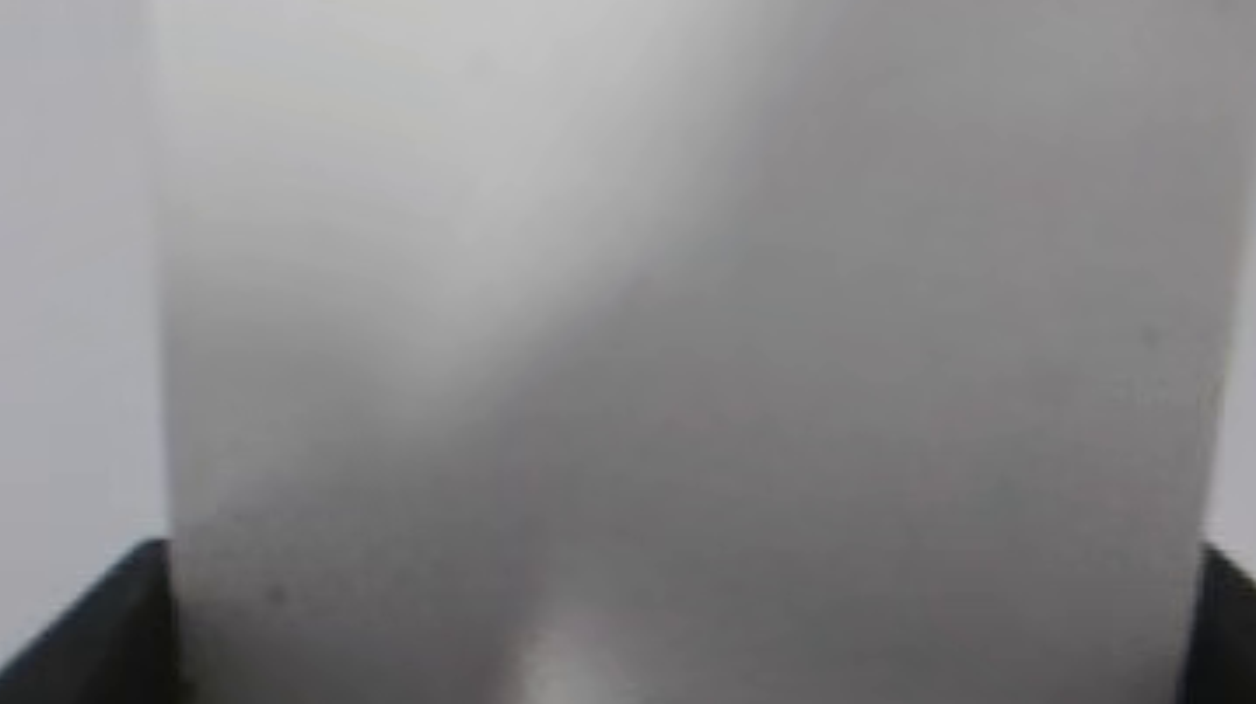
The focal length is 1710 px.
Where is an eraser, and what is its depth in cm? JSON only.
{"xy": [701, 313], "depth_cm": 9.9}
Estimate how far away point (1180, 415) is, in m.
0.098
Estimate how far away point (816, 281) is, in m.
0.098
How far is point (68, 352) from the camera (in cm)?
25.1
